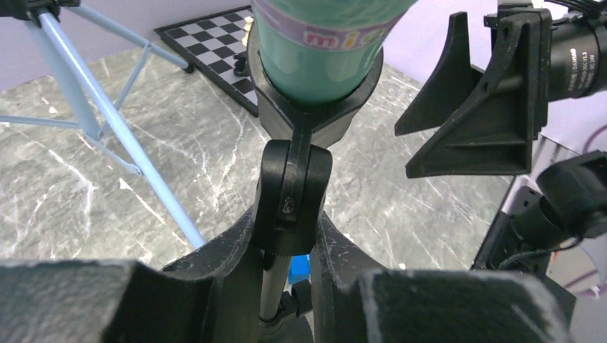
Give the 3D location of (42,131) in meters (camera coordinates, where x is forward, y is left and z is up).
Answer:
(0.447, 0.381, 0.062)

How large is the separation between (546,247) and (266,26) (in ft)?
1.680

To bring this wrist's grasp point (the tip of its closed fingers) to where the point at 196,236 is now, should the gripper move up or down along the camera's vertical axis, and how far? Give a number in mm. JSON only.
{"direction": "down", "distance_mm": 50}

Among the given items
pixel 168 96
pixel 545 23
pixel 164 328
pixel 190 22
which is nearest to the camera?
pixel 164 328

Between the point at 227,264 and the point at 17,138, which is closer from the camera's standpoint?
the point at 227,264

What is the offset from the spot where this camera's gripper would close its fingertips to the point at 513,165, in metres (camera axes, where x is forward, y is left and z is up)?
(0.064, -0.153, 0.023)

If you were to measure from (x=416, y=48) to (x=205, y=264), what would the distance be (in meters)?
0.752

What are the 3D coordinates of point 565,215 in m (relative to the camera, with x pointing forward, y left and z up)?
(0.365, -0.314, -0.050)

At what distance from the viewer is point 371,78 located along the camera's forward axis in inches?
3.94

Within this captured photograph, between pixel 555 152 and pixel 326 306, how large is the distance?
74.2cm

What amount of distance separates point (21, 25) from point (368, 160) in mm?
577

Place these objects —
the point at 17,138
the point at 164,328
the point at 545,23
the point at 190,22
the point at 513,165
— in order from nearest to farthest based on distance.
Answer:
the point at 164,328 < the point at 545,23 < the point at 513,165 < the point at 17,138 < the point at 190,22

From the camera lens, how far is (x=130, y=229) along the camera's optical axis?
376 mm

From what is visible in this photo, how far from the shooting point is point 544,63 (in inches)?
7.04

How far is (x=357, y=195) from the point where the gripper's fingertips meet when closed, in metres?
0.329

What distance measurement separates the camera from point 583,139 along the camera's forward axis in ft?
1.966

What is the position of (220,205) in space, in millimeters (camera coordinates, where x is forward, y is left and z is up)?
(417, 111, -43)

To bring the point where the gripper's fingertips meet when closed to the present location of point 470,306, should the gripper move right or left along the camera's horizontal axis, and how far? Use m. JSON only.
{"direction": "right", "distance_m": 0.023}

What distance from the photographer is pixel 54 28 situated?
26.0cm

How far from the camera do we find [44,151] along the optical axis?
0.426m

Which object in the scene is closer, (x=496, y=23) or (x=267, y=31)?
(x=267, y=31)

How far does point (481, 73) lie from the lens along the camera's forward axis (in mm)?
279

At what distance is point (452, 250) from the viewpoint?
43.1cm

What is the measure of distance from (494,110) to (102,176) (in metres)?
0.454

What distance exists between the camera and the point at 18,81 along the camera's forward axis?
495 millimetres

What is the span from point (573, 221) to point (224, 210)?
0.428 m

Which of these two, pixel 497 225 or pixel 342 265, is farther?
pixel 497 225
